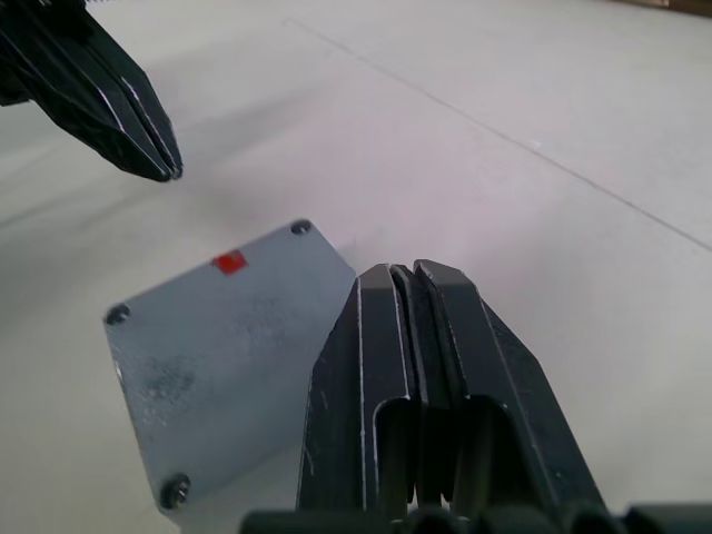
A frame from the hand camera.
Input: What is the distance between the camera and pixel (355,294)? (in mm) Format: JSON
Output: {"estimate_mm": 74}
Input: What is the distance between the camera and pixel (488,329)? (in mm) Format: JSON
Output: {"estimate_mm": 66}
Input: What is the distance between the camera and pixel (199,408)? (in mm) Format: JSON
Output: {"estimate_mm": 111}
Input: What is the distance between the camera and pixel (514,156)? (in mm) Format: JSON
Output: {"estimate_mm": 251}
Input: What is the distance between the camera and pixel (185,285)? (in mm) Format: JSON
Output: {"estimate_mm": 138}
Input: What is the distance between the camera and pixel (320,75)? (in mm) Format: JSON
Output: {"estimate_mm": 329}
